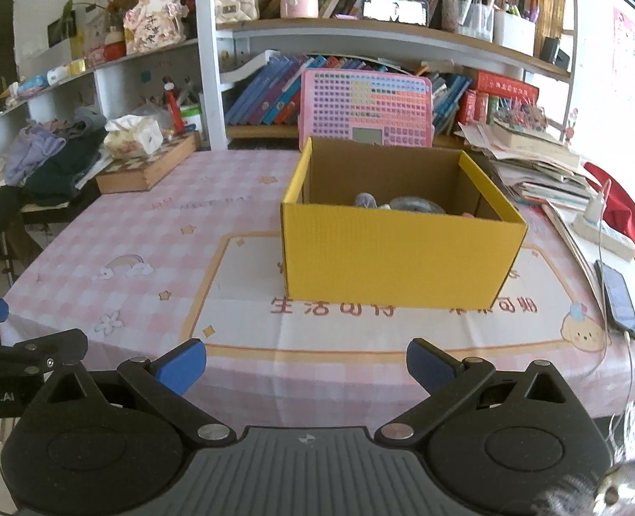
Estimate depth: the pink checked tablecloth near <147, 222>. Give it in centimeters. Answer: Roughly 46.4 cm from the viewpoint.
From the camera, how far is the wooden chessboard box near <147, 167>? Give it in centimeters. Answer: Close to 54.3 cm.
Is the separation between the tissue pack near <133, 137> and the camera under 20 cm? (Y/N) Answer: N
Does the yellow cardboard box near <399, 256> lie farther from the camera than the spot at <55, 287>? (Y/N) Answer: N
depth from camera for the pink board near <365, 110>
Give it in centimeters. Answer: It's 66.6 cm away.
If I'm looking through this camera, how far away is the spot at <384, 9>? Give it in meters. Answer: Looks like 0.528 m.
